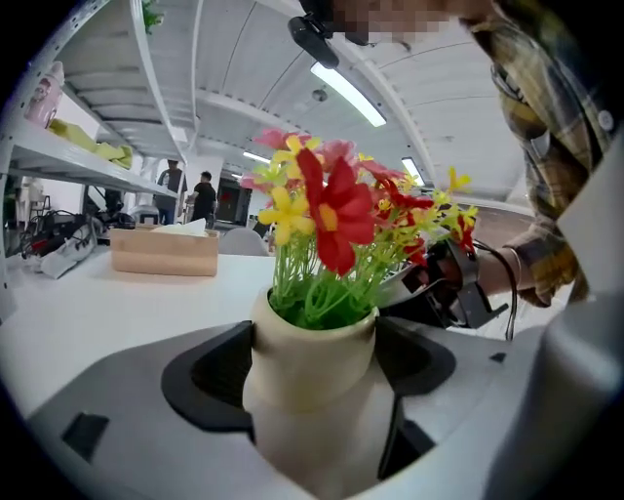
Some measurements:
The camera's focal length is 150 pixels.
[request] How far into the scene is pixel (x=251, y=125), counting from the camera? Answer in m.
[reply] 2.49 m
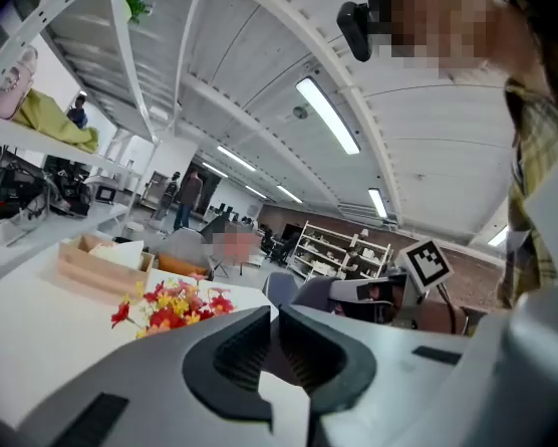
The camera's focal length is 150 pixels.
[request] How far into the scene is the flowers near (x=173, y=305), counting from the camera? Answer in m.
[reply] 0.13 m
